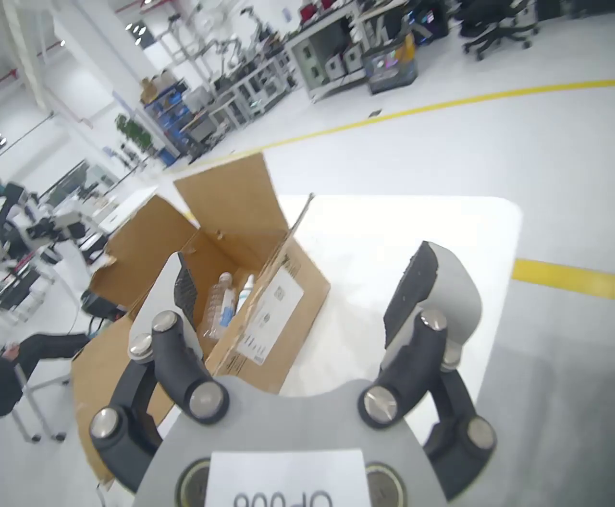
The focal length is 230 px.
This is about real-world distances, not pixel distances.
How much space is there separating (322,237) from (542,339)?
0.81 meters

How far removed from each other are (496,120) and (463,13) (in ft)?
5.42

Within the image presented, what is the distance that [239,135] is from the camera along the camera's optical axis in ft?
15.45

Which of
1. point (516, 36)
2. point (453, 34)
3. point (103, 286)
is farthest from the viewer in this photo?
point (453, 34)

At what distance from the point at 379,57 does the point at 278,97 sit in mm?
3197

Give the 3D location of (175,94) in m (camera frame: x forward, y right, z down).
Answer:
(5.334, -2.983, -3.601)

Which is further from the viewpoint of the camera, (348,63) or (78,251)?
(348,63)

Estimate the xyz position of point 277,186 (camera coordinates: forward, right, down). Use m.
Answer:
(2.320, -0.228, -0.585)

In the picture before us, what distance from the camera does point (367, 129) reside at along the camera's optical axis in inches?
83.90

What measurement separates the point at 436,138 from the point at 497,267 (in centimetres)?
162.0

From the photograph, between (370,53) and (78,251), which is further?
(370,53)

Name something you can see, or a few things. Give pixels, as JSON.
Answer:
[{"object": "clear bottle", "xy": [219, 302]}]

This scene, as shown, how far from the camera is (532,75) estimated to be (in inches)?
58.67

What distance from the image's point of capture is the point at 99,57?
4.55 metres

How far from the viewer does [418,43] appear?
2.97 meters

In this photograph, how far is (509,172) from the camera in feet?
3.68

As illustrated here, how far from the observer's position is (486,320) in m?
0.29

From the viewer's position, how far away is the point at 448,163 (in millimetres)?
1369
